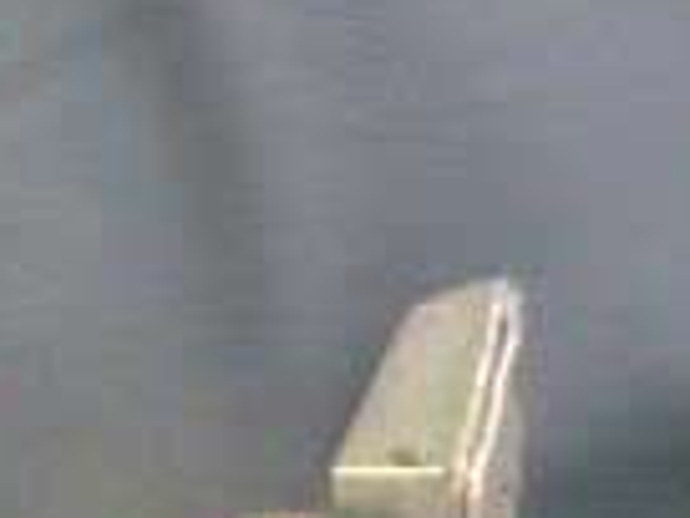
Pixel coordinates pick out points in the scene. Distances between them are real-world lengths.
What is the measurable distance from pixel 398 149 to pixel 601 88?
0.130 ft

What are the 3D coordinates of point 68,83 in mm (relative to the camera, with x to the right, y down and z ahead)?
(-50, -33, 229)

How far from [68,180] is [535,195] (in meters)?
0.087

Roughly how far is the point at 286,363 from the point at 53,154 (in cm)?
6.3

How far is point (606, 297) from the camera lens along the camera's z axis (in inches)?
7.35

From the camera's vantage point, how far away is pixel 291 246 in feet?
0.667

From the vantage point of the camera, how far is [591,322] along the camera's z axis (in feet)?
0.609

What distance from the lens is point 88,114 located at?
226 mm

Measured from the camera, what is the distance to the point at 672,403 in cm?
17.7

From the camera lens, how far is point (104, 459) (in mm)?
199

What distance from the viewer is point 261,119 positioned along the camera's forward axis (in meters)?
0.213

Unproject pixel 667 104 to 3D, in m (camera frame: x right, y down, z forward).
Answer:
(0.060, -0.029, 0.199)

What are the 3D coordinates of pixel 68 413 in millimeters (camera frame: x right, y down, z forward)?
(-45, 27, 203)

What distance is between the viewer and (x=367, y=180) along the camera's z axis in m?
0.205

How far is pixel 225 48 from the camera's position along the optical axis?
22.0 cm
